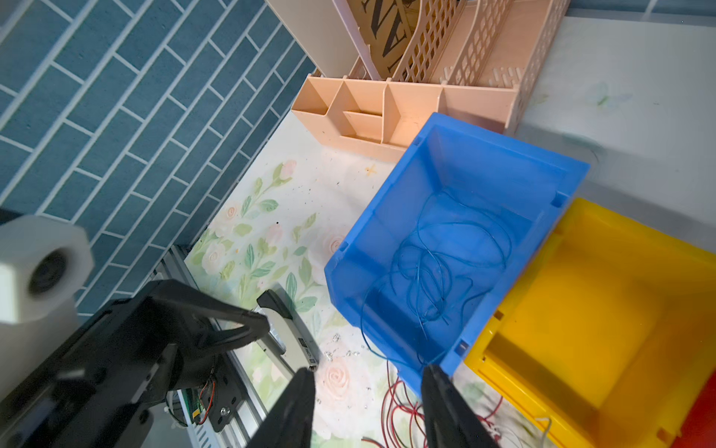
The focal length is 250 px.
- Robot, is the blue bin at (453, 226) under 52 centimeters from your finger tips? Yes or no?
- yes
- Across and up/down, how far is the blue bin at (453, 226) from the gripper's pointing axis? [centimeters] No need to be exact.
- The alignment correction needed for the blue bin at (453, 226) in the tool frame is 12 centimeters right and 6 centimeters down.
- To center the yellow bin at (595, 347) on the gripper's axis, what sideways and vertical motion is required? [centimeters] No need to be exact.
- To line the gripper up with the yellow bin at (595, 347) in its own frame, it should move 23 centimeters right and 12 centimeters down.
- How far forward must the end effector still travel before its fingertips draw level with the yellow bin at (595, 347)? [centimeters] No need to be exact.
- Projected onto the approach axis, the distance from the fingertips to the yellow bin at (595, 347) comes to 11 centimeters.
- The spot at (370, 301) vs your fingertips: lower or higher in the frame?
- The spot at (370, 301) is higher in the frame.
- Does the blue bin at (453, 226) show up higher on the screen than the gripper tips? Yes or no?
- Yes.
